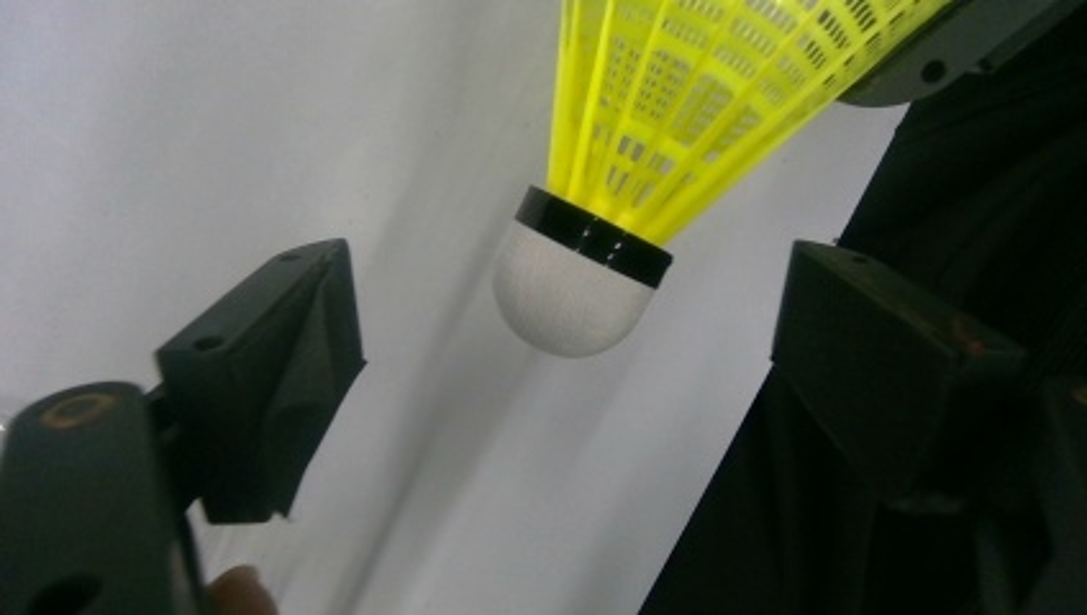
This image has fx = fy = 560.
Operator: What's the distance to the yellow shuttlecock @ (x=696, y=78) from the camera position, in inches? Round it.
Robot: 3 inches
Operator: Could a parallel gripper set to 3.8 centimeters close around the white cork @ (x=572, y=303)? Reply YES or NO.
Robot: YES
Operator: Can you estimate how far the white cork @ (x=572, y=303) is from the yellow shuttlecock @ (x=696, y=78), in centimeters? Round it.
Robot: 4 centimeters
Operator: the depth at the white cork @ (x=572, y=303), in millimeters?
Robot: 86 millimeters
